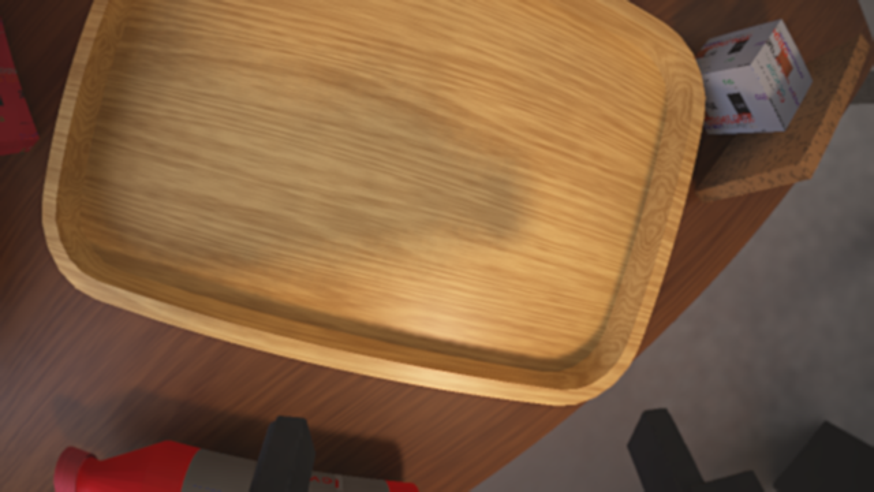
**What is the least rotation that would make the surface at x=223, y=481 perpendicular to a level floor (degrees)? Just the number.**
11

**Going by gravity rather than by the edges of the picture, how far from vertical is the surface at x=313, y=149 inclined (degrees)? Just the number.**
90

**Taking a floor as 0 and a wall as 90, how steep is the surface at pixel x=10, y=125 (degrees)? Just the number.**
80

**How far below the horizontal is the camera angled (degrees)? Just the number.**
76

